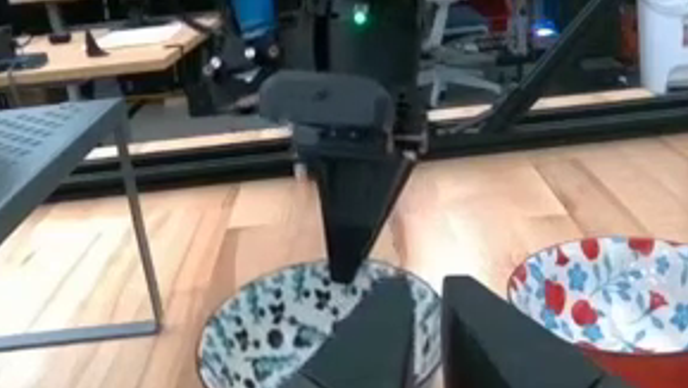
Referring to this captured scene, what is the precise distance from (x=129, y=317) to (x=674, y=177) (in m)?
0.455

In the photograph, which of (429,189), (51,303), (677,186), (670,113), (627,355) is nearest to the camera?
(627,355)

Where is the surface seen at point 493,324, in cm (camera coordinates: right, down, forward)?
(1.7, 1.5, 8.8)

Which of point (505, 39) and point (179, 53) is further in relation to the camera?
point (505, 39)

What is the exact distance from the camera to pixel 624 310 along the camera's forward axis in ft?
1.397

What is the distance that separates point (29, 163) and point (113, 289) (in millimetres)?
243

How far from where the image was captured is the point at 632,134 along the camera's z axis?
2.492ft

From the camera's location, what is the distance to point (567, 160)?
714mm

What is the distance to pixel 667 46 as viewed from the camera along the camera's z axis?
3725 mm

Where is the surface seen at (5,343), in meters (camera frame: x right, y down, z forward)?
(-0.223, 0.099, 0.513)

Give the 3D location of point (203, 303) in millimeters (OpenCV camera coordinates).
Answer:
(-97, 76, 539)

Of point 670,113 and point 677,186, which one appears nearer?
point 677,186

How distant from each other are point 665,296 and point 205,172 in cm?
49.0

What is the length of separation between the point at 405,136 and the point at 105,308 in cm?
27.1

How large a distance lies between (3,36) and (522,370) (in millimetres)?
2308

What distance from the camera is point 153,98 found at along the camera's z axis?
227.2 centimetres

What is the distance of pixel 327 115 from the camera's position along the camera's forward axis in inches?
13.20

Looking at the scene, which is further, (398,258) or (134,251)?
(134,251)

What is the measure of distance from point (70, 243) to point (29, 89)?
1.485 meters

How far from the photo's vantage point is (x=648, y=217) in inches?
22.76

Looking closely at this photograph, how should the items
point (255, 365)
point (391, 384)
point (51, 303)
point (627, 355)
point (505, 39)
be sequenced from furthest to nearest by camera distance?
point (505, 39) → point (51, 303) → point (255, 365) → point (627, 355) → point (391, 384)

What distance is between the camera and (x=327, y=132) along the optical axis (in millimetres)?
387

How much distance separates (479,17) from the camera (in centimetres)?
417.8
